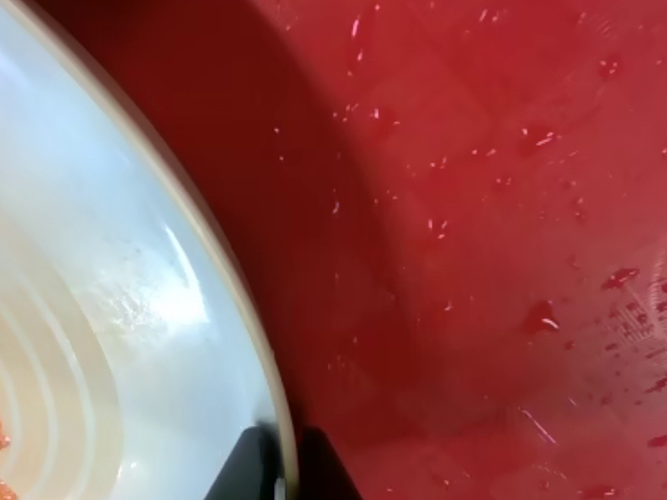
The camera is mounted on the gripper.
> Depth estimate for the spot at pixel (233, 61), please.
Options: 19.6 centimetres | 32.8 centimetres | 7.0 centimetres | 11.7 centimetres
7.0 centimetres
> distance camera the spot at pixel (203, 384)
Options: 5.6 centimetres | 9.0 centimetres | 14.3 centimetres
9.0 centimetres
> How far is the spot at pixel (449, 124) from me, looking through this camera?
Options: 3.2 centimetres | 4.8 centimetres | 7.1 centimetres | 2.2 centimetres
7.1 centimetres
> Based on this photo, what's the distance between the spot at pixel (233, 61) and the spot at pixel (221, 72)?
0.2 centimetres
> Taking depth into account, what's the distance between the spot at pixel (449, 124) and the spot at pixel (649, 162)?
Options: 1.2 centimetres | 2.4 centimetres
2.4 centimetres
